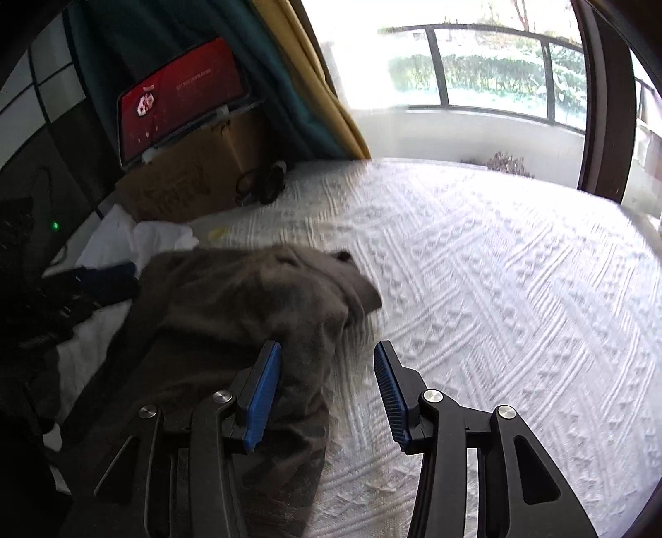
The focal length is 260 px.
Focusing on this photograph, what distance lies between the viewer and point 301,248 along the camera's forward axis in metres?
0.194

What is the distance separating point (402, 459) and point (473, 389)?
0.057 metres

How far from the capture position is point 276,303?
152 mm

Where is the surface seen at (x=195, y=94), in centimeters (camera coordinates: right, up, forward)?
(-20.0, 28.4, 26.2)

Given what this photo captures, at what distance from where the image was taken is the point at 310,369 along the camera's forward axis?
13.0 cm

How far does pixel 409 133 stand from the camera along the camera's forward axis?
141.1 centimetres

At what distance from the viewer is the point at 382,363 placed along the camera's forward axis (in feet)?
0.343

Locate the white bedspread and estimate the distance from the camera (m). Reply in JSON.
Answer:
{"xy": [496, 269], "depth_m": 0.171}

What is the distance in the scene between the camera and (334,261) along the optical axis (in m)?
0.187

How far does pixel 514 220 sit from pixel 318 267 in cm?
19.7

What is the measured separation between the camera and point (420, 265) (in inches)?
7.71

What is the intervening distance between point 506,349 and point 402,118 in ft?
5.603

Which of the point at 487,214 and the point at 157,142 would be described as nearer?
the point at 487,214

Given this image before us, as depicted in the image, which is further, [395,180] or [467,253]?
[395,180]

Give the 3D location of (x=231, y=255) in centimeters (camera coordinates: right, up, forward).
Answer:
(-8.9, 2.7, 22.1)

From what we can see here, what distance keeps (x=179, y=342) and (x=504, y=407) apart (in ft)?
0.683

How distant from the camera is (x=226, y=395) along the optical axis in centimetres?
7.7

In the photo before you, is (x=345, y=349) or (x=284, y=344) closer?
(x=284, y=344)
